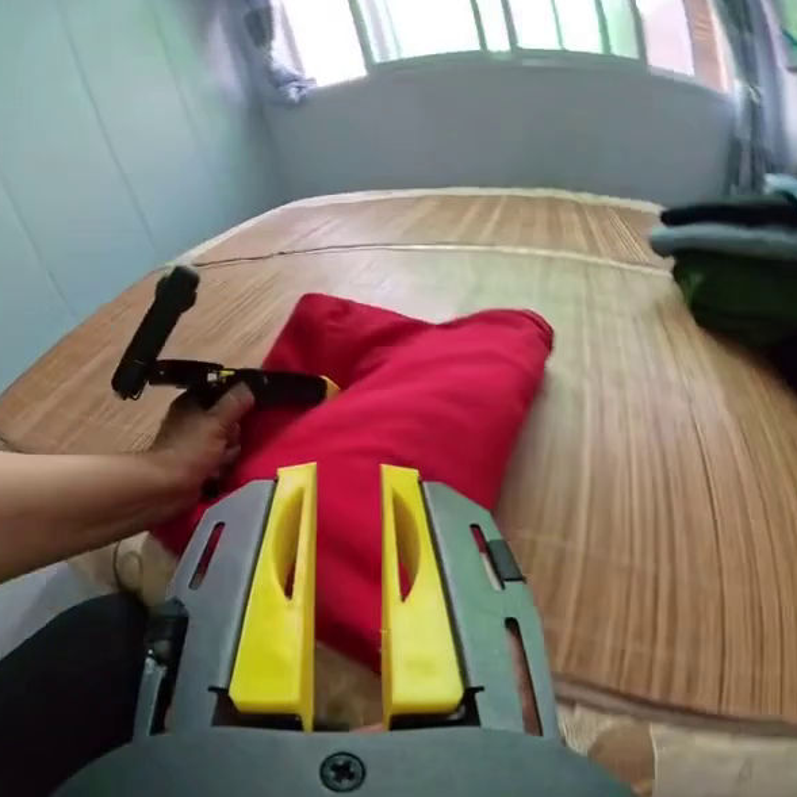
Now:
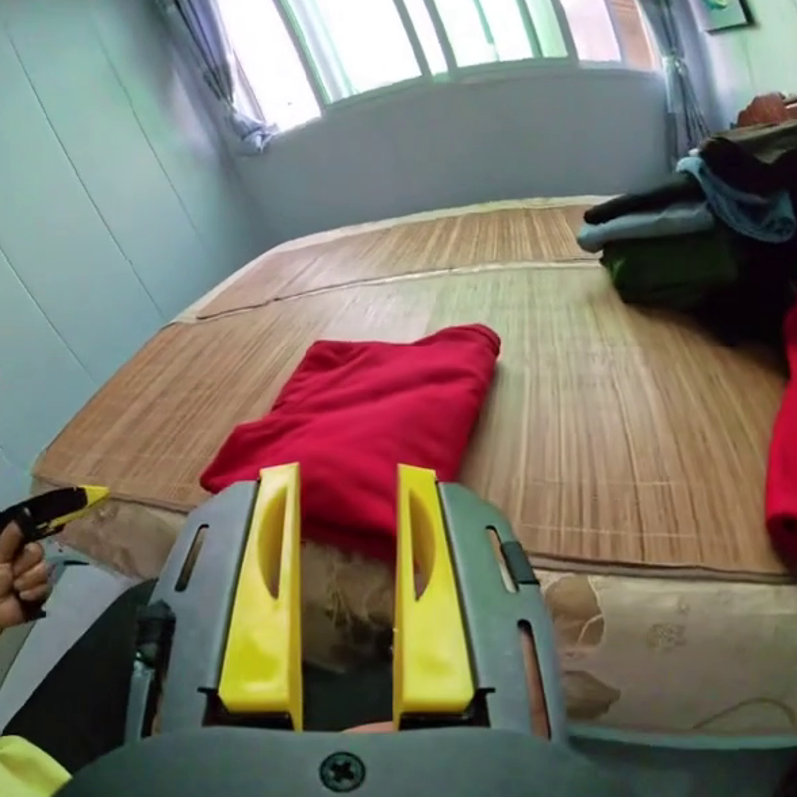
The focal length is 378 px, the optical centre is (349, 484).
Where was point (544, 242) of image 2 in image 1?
[600, 239]
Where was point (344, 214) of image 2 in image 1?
[374, 180]
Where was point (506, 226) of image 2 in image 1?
[556, 215]
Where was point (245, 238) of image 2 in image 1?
[263, 189]
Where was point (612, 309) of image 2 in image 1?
[685, 330]
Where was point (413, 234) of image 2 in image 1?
[448, 206]
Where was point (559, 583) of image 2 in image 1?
[612, 725]
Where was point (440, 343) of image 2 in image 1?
[478, 326]
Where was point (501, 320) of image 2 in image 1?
[553, 314]
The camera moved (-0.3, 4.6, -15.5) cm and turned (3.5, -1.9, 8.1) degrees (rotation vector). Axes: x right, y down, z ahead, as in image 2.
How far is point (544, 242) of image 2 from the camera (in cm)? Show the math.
Match in image 1: (600, 239)
Lens distortion: too large to triangulate
Depth by eye ≈ 84.7 cm
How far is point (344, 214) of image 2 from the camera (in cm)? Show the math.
Match in image 1: (374, 180)
Lens distortion: too large to triangulate
Depth by eye ≈ 208.8 cm
